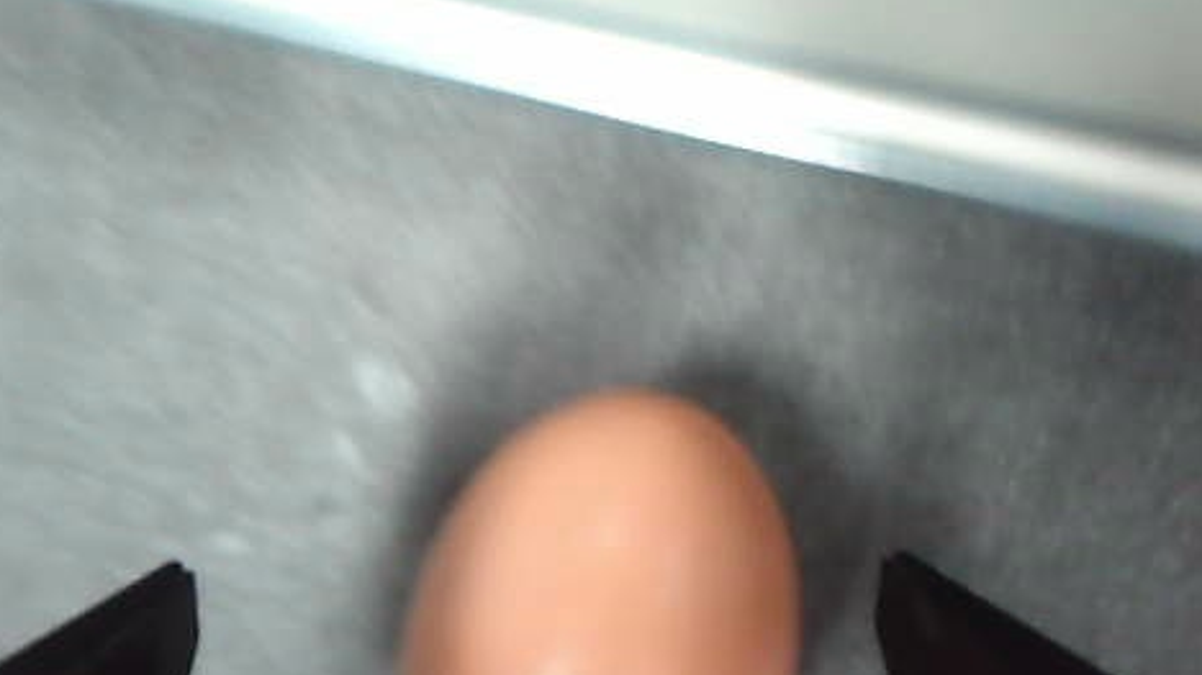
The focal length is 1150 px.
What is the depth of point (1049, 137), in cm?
12.5
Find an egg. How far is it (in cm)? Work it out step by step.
Location: (599, 663)
Edge pixels: (399, 662), (797, 662)
Span in pixels = 797 - 399 = 398 px
Actual span ≈ 4.5 cm
Depth = focal length × actual span / span in pixels = 1150 × 4.5 / 398 = 13.0 cm
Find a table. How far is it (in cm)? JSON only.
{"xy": [32, 324], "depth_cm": 17.8}
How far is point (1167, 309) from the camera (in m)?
0.15
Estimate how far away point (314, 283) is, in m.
0.17
